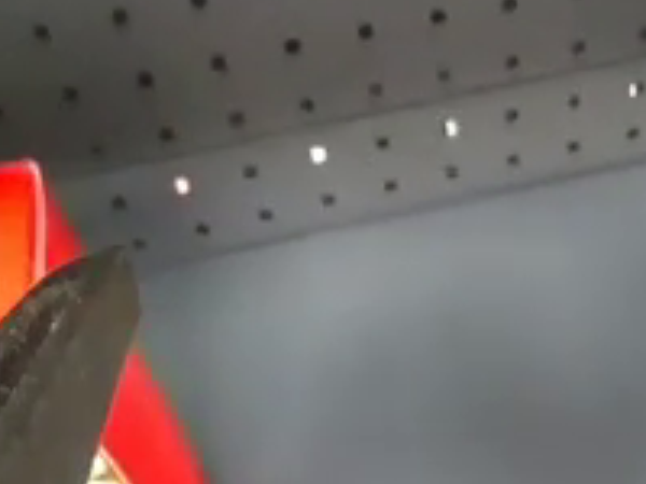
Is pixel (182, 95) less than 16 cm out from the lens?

No

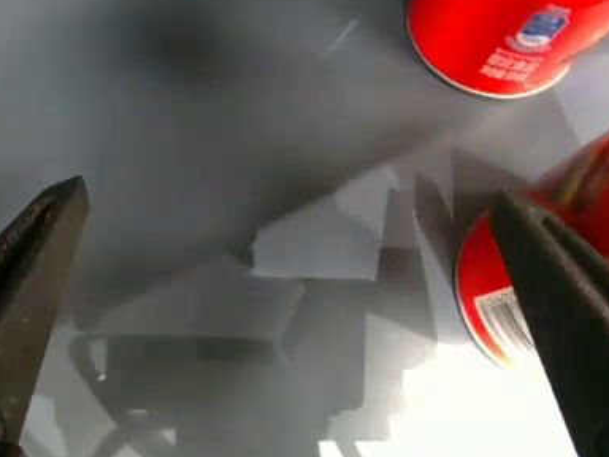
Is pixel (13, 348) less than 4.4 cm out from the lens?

No

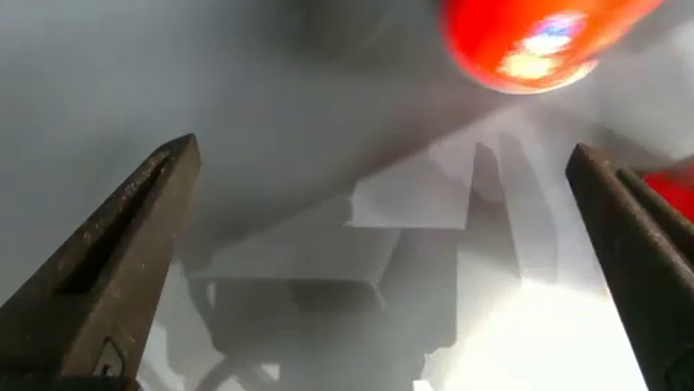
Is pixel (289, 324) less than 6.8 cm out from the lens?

No

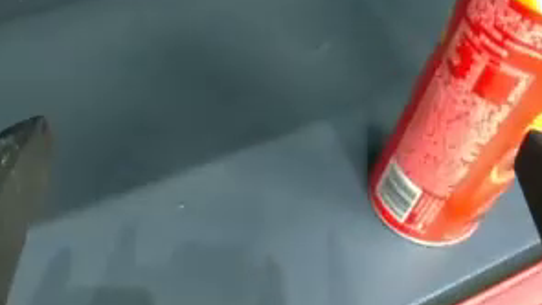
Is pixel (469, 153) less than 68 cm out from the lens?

Yes

